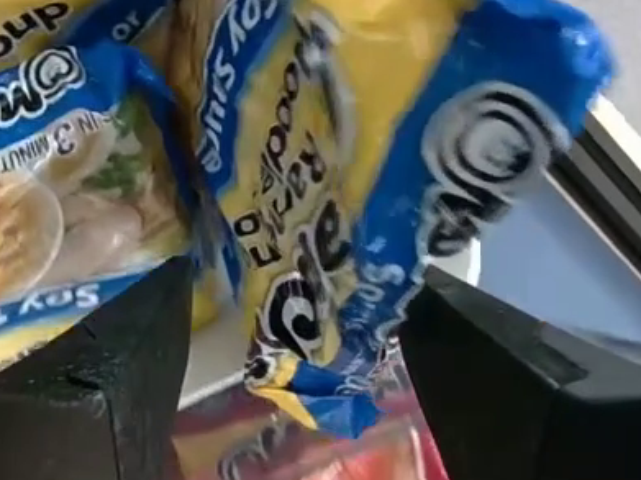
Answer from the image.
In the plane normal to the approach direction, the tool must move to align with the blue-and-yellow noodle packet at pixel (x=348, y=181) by 0.002m right and 0.032m up.
